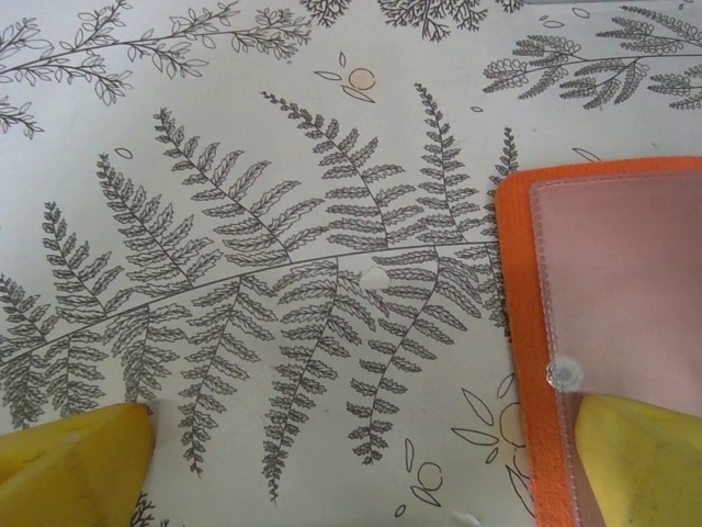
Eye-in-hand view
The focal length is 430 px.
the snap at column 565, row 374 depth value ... 4 in
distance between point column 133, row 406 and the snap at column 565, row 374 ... 4 in
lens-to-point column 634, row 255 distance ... 4 in
